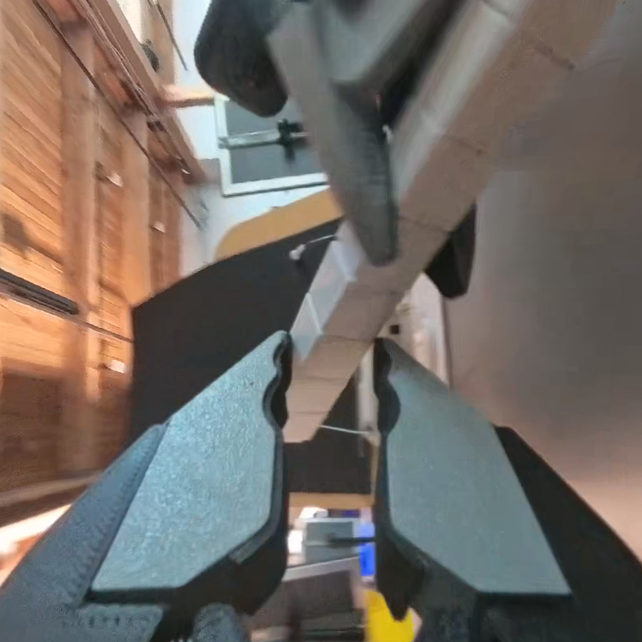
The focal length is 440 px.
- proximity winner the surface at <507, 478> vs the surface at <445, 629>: The surface at <445, 629>
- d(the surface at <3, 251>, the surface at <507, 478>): 444.8 cm
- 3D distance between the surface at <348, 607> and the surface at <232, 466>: 89.1 cm
